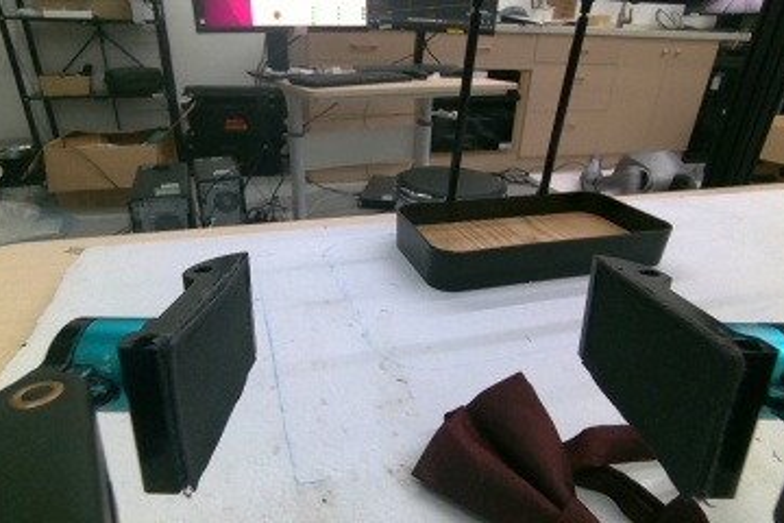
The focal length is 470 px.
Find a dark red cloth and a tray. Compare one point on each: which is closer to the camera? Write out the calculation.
Dark red cloth: pixel (499, 463), depth ≈ 17.1 cm
Tray: pixel (530, 251), depth ≈ 32.3 cm
Compare the depths: 17.1 < 32.3
Closer to the camera: dark red cloth
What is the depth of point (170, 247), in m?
0.373
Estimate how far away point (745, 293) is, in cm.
32.8
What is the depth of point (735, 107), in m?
1.227
